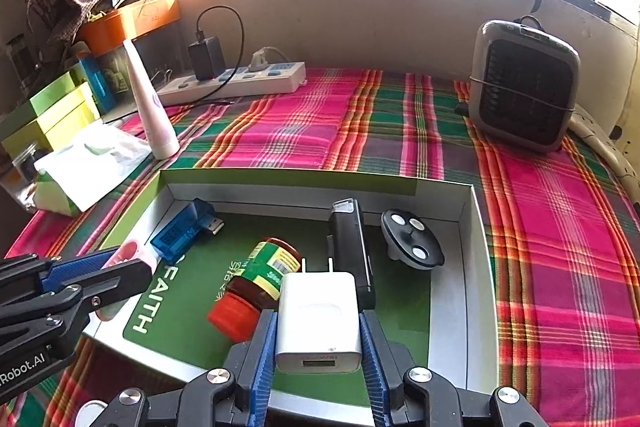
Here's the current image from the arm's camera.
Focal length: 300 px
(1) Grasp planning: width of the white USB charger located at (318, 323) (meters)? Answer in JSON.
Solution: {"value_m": 0.031}
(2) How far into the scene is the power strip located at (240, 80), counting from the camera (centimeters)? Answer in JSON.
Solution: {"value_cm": 38.0}
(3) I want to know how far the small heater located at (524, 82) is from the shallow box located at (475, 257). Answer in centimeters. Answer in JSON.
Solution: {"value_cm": 20.8}
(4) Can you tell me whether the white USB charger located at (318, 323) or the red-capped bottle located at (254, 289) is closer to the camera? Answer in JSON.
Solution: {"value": "white USB charger"}
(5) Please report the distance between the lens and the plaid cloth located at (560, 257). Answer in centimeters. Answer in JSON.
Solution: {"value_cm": 17.0}
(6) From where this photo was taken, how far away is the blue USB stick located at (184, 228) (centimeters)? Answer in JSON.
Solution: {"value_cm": 20.2}
